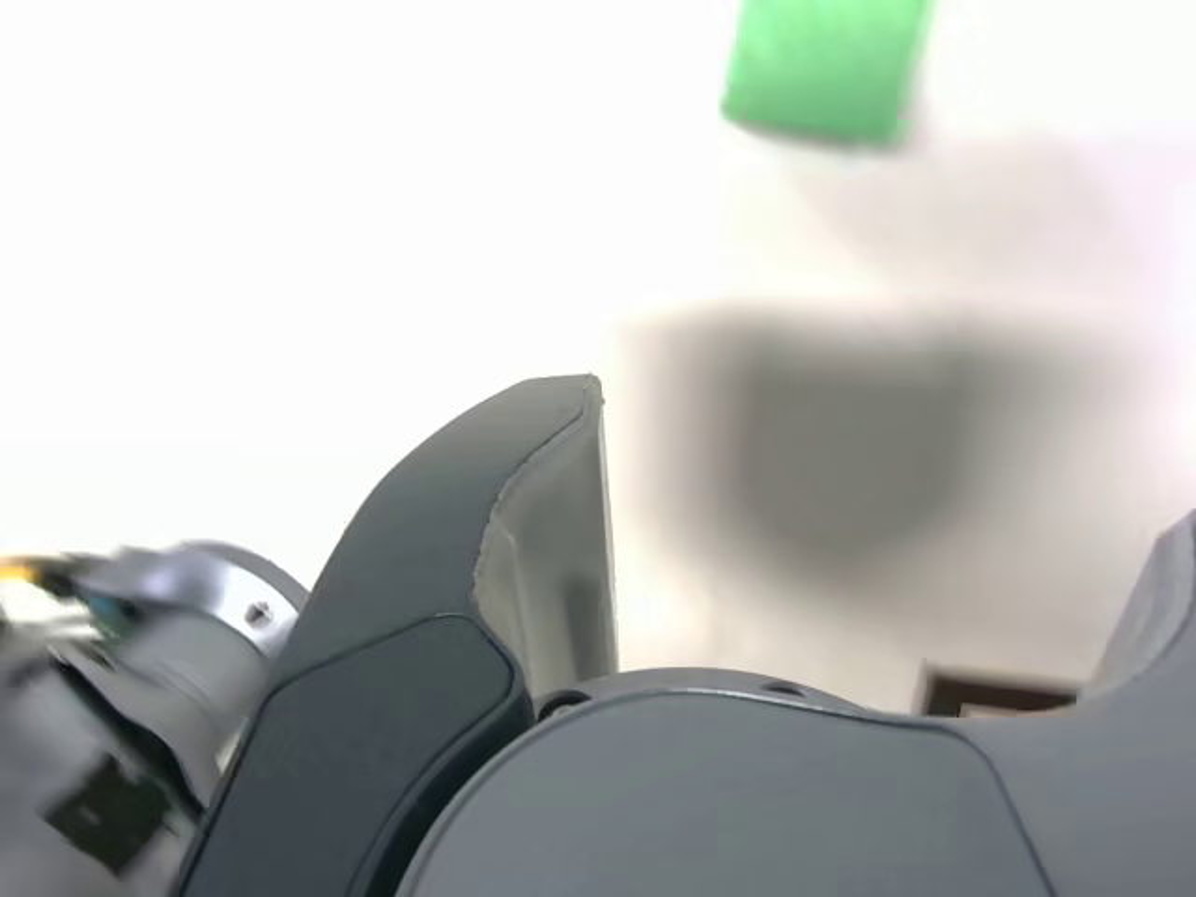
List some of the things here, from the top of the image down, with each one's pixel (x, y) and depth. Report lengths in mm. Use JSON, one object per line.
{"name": "green block", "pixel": [826, 70], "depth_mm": 192}
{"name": "dark brown frame", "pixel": [946, 694], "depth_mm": 277}

